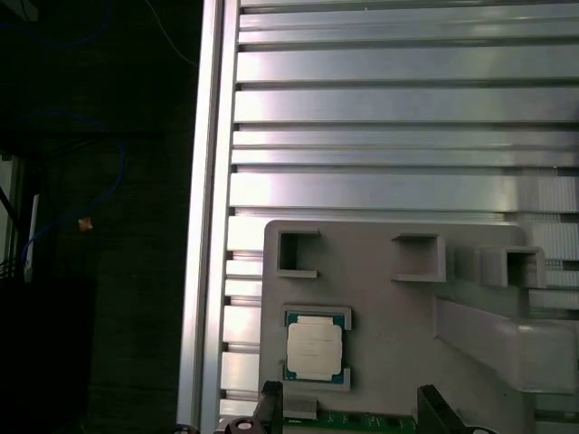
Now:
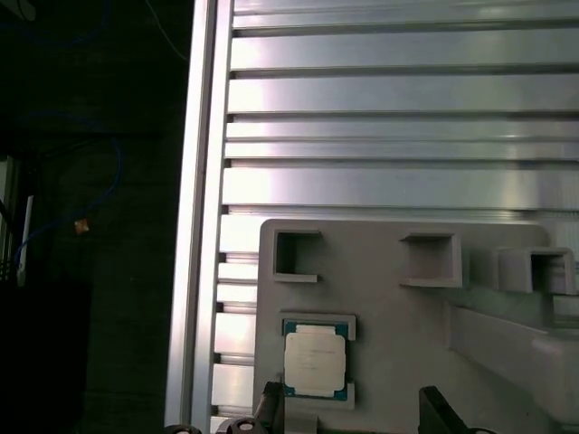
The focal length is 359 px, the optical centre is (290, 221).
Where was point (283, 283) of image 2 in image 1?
[286, 278]
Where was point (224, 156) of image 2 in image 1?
[231, 162]
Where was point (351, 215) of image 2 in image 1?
[347, 217]
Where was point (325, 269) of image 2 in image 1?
[324, 266]
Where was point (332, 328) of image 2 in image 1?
[330, 319]
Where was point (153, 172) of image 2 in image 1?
[155, 171]
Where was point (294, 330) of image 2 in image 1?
[296, 321]
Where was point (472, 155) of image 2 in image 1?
[458, 161]
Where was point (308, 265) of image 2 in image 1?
[308, 262]
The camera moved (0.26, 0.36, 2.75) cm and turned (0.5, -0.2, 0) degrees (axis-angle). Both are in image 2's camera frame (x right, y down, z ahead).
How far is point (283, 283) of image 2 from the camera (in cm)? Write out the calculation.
Same point in image 1: (286, 278)
Lens distortion: small
With the camera's turn undone = (286, 278) rotated by (-0.5, 0.2, 0) degrees = (287, 281)
Parallax in x = 287 - 283 = 4 px, too small to triangulate
Depth ≈ 27.7 cm
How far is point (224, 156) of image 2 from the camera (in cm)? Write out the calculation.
Same point in image 1: (231, 162)
Lens distortion: small
With the camera's turn undone = (231, 162) rotated by (-0.5, 0.2, 0) degrees = (232, 165)
Parallax in y = 165 - 156 = 9 px, too small to triangulate
Depth ≈ 30.3 cm
